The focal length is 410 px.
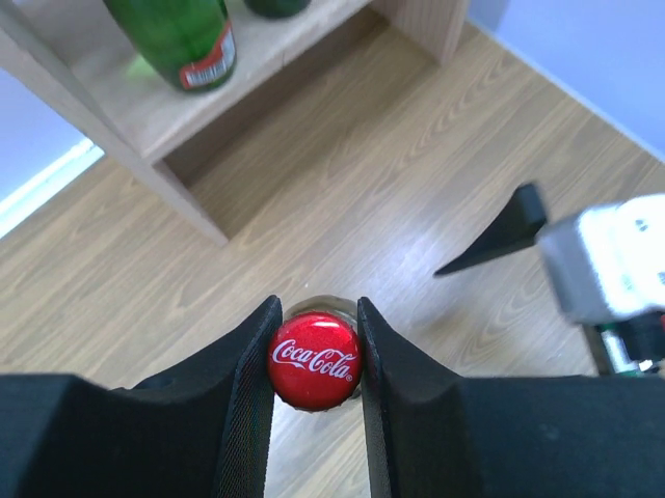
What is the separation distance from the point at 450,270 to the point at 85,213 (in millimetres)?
474

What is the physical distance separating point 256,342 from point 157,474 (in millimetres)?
50

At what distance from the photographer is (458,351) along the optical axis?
454mm

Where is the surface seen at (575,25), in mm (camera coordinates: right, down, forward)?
(308, -294, 516)

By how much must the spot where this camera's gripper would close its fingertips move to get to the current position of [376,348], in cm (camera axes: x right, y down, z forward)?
(1.6, 0.3, -5.4)

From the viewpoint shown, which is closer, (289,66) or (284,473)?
(284,473)

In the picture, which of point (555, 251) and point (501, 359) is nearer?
point (555, 251)

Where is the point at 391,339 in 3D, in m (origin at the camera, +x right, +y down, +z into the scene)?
(0.014, 0.021, 0.101)

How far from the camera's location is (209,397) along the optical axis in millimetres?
64

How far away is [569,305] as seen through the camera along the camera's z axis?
0.16 m

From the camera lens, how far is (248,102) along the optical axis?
55.5cm

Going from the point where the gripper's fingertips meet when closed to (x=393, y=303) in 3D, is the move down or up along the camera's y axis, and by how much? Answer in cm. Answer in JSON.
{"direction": "down", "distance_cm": 3.9}

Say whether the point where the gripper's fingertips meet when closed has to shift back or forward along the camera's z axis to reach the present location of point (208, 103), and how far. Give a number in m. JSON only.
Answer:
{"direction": "forward", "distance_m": 0.157}

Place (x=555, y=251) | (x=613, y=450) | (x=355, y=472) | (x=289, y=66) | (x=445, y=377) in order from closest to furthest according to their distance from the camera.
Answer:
(x=613, y=450), (x=445, y=377), (x=555, y=251), (x=355, y=472), (x=289, y=66)

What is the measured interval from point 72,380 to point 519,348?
482mm

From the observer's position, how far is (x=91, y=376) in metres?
0.47

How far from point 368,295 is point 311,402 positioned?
0.37m

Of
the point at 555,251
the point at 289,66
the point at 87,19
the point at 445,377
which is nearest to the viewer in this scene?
the point at 445,377

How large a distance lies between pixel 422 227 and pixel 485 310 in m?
0.12

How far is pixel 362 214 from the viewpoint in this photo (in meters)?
0.50

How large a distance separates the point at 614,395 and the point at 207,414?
0.170ft

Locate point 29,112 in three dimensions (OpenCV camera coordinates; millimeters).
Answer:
(-366, -170, 482)

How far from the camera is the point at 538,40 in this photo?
1.860ft

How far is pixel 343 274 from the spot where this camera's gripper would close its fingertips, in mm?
336

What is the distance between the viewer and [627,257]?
14.0cm

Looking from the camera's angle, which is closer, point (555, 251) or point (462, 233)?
point (555, 251)

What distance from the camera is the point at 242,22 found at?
32.4cm
